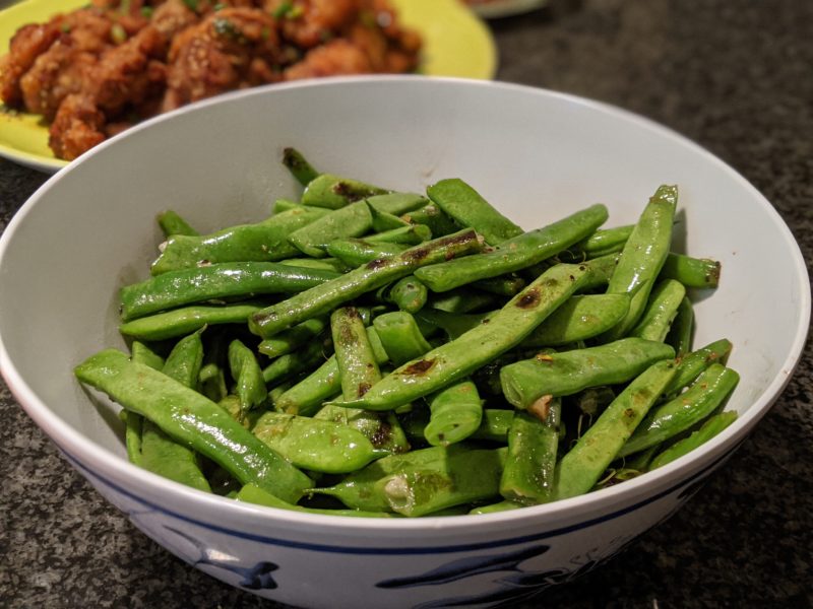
Quick check: how far is the fried chicken piece at (222, 56) from the green bean at (476, 343)? Use cm. Digits only.
Answer: 20.0
Is it the fried chicken piece at (222, 56) or the green bean stir fry that's farther from the camera?
Answer: fried chicken piece
How long does the green bean at (476, 343) measure from end to end? Use cm. Digits only.
Answer: 6.9
Report the longest visible dimension of the green bean stir fry. Use cm. Digits only.
Answer: 17.1
